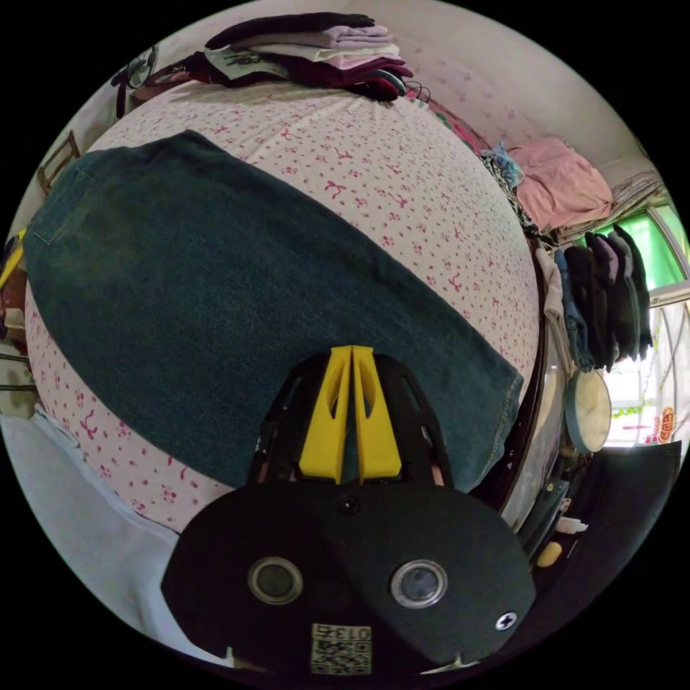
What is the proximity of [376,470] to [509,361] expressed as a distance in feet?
1.236

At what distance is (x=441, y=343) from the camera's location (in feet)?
0.731

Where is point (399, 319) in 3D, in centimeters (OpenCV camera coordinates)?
(5.6, -3.2, 20.4)

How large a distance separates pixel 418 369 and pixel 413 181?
1.030ft

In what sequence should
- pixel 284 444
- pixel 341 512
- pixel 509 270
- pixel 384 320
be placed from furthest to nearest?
pixel 509 270 > pixel 384 320 > pixel 284 444 > pixel 341 512

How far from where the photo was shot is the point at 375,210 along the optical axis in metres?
0.220

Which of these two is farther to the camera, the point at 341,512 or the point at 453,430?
the point at 453,430

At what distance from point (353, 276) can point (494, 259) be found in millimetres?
347

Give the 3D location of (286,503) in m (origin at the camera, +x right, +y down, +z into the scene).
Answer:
(-0.016, 0.041, 0.044)

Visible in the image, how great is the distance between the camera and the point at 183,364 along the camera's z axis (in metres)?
0.124

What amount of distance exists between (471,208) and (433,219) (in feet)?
0.610

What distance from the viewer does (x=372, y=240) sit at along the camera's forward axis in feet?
0.695

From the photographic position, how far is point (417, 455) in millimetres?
62

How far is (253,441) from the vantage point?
14.4 cm

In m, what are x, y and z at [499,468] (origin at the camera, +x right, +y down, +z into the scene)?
(0.335, 0.258, 0.317)

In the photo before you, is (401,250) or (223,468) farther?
(401,250)

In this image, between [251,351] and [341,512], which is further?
[251,351]

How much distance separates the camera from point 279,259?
0.160m

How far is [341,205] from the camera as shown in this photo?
0.203m

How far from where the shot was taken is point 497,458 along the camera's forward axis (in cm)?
24.3

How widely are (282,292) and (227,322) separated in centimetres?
5.1

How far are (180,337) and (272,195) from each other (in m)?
0.154

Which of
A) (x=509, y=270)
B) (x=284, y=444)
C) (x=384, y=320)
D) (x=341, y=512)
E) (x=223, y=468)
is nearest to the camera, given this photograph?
(x=341, y=512)
